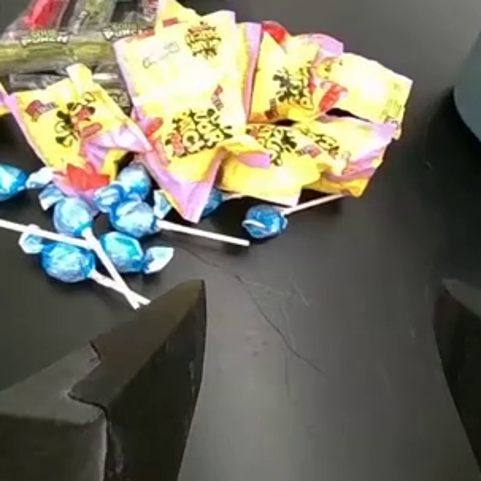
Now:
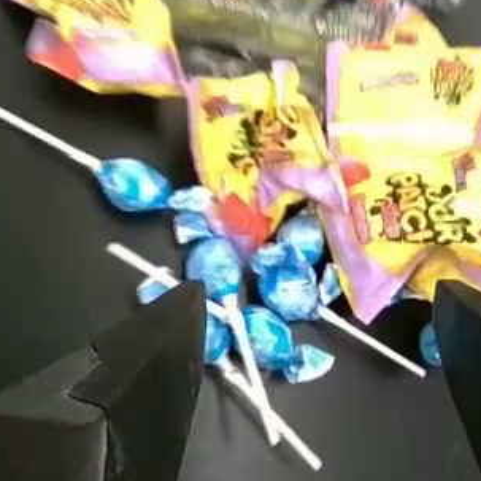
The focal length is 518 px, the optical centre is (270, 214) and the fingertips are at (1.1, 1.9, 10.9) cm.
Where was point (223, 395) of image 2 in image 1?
[101, 296]
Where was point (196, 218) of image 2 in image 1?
[52, 190]
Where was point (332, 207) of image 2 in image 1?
[142, 151]
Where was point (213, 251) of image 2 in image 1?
[65, 205]
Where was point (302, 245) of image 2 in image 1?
[131, 183]
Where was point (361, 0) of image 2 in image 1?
[142, 5]
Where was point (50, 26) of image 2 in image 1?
out of view
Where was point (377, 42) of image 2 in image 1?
[149, 30]
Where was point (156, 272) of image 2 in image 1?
[27, 229]
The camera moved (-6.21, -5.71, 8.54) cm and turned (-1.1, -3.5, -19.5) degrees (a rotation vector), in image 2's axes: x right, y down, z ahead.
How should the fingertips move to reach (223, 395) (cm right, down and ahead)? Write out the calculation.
In image 1: (101, 296)
Lens distortion: small
Without the rotation = (101, 296) rotated by (1.1, 3.5, 19.5) degrees = (120, 230)
Disparity in y = 230 - 395 = -165 px
Pixels from centre = 230 - 214 = 16 px
Depth = (focal length * move down - pixels from centre * move ahead) / disparity = (518 * (-5.71) - 16 * 8.54) / (-165) = (-2957.78 - 136.64) / (-165) = -3094.42 / (-165) = 18.8 cm
Right of the camera = (x - centre x) * depth / focal length = (223 - 270) * 18.8 / 518 = -1.7 cm
Down from the camera = (y - centre y) * depth / focal length = (395 - 214) * 18.8 / 518 = 6.6 cm
From the fingertips = (right, down, depth) - fingertips = (-1.7, 6.6, 18.8) - (1.1, 1.9, 10.9) = (-2.8, 4.7, 7.9) cm
Would closing now pinch that exact spot? no
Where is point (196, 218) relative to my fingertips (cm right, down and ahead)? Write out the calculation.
In image 1: (52, 190)
Lens distortion: small
Without the rotation = (52, 190) rotated by (1.1, 3.5, 19.5) degrees = (109, 116)
Disparity in y = 116 - 218 = -102 px
Pixels from centre = 116 - 214 = -98 px
Depth = (focal length * move down - pixels from centre * move ahead) / disparity = (518 * (-5.71) - (-98) * 8.54) / (-102) = (-2957.78 - (-836.92)) / (-102) = -2120.86 / (-102) = 20.8 cm
Right of the camera = (x - centre x) * depth / focal length = (196 - 270) * 20.8 / 518 = -3.0 cm
Down from the camera = (y - centre y) * depth / focal length = (218 - 214) * 20.8 / 518 = 0.2 cm
From the fingertips = (right, down, depth) - fingertips = (-3.0, 0.2, 20.8) - (1.1, 1.9, 10.9) = (-4.1, -1.7, 9.9) cm
Would closing now pinch that exact spot? no
